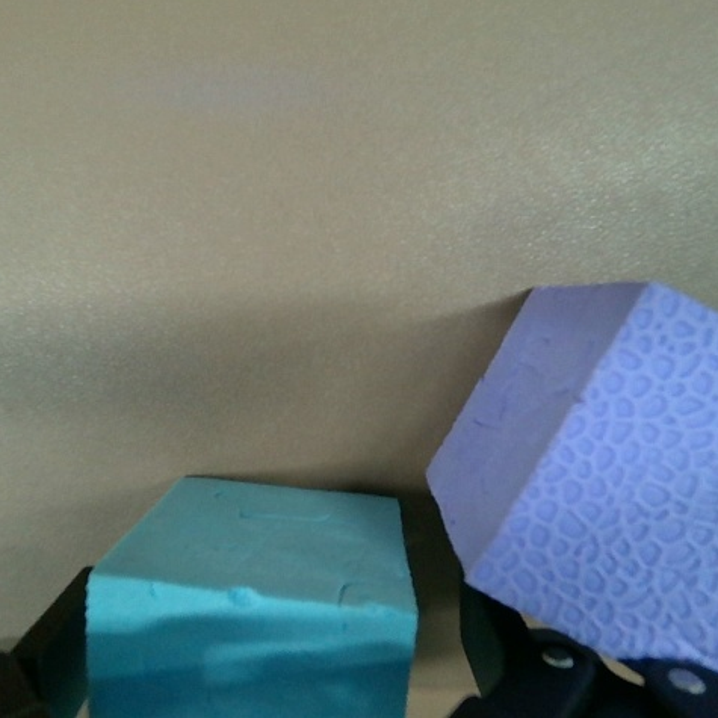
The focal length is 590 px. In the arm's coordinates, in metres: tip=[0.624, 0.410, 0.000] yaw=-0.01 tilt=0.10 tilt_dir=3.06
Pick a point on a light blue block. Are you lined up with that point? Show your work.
Light blue block: pixel (250, 612)
Going straight down, the gripper lands at: (290, 570)
Offset right in the picture ≈ 0.003 m
Offset up in the picture ≈ 0.021 m, ignoring height (the point only appears below the landing spot because of the viewpoint)
Picture right, in the arm's axes = (cos(yaw), sin(yaw)) = (cos(-0.01), sin(-0.01)) = (1.000, -0.010)
Picture up, in the arm's axes = (-sin(yaw), cos(yaw)) = (0.010, 1.000)
Move = offset right · picture right + offset up · picture up = 0.003 · (1.000, -0.010) + 0.021 · (0.010, 1.000) = (0.003, 0.021) m
Goal = tip + move = (0.624, 0.410) + (0.003, 0.021) = (0.627, 0.431) m
Distance to move = √(0.003² + 0.021²) = 0.021 m
Lined up (within 0.02 m)? 0.021 ≥ 0.02, so no
